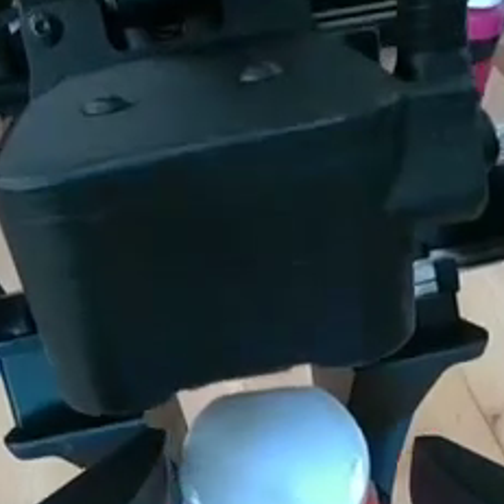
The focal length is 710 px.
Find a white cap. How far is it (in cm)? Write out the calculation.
Location: (273, 465)
Edges: (182, 486), (367, 486)
Size in the image = 367 - 182 = 185 px
Actual size: about 2.6 cm
Depth = focal length * actual size / size in the image = 710 * 2.6 / 185 = 10.0 cm
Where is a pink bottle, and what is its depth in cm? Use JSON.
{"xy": [487, 12], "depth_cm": 33.6}
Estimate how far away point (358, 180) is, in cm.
7.5
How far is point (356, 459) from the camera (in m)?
0.098
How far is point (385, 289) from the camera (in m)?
0.082
